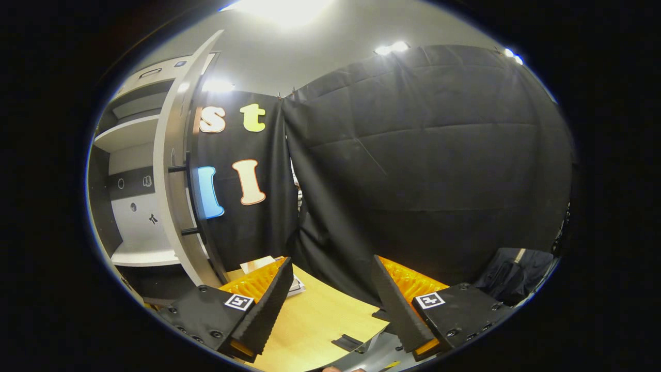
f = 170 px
(1) What distance separates the point at <261, 290> from the camera? I need it in millimeters. Return JSON.
Solution: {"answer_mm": 82}
(2) What's the distance between the point at <268, 81> and the point at <273, 228>? I need it in millimeters. Return JSON.
Solution: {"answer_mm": 1527}
(3) Can you tell me which is farther away, the point at <251, 118> or the point at <208, 104>? Return JSON.
Solution: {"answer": "point at <251, 118>"}
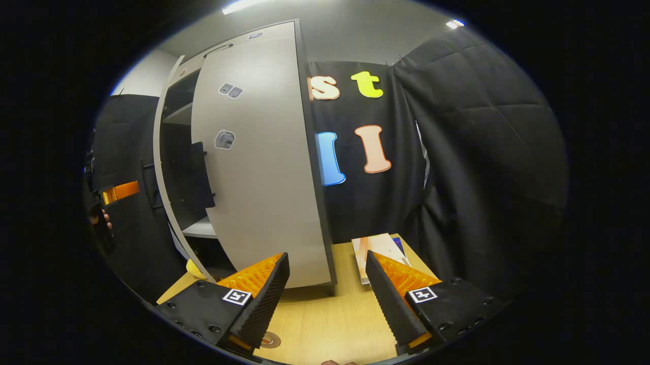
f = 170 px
(4) What distance separates the point at <216, 143> from the camera? I need it in millimeters. Return JSON.
Solution: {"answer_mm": 260}
(5) What's the distance between the point at <307, 262> and the point at <418, 195>? I need it in millimeters. Return JSON.
Solution: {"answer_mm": 845}
(6) Can you tell me which is farther away, the point at <237, 118> or the point at <387, 205>? Return JSON.
Solution: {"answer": "point at <387, 205>"}
